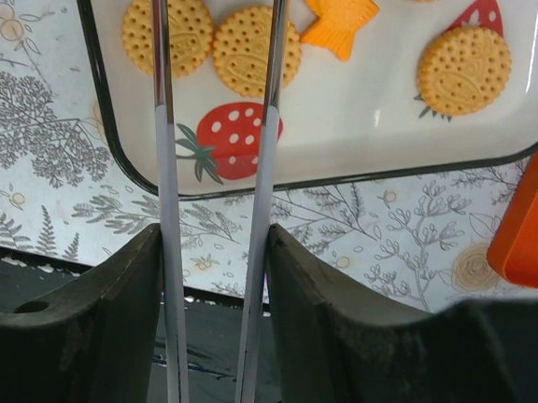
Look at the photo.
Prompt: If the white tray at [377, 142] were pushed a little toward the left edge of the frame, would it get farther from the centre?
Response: No.

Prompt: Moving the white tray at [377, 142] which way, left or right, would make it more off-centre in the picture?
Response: Right.

